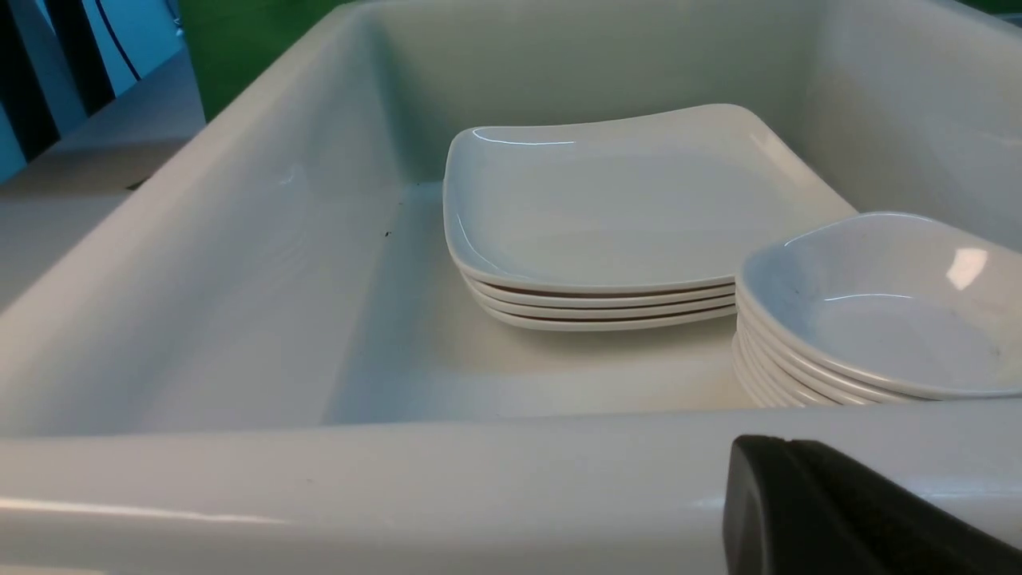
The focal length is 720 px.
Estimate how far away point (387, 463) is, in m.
0.131
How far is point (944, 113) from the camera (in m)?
0.402
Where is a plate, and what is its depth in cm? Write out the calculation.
Pixel: (619, 206)
Edge pixels: (445, 222), (825, 184)
Size in the image = √((825 - 445)² + (222 - 184)²) = 382 px
True size ≈ 23.7 cm
Distance from the camera = focal length × true size / size in the image = 720 × 23.7 / 382 = 44.7 cm
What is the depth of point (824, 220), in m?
0.426
